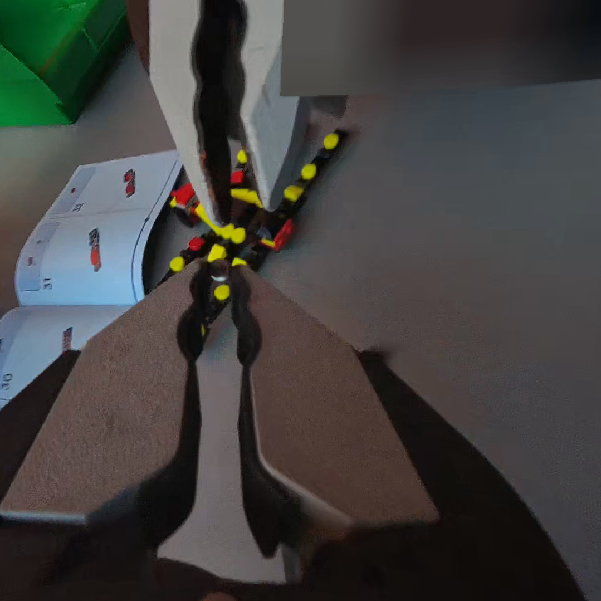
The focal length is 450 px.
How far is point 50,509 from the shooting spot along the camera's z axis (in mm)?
59

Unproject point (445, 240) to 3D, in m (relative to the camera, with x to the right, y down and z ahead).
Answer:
(0.068, -0.029, 0.236)

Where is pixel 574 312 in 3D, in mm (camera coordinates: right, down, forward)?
(109, 5, 206)

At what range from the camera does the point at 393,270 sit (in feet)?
0.766

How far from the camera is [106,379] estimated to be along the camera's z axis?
0.082 meters

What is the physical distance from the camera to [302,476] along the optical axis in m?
0.070

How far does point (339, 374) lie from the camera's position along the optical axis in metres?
0.092

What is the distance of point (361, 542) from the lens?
0.064 m

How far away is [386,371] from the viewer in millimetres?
95

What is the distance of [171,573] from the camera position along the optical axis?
0.592ft

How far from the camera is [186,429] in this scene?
75 mm

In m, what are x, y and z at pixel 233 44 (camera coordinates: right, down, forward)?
(-0.027, -0.097, 0.171)
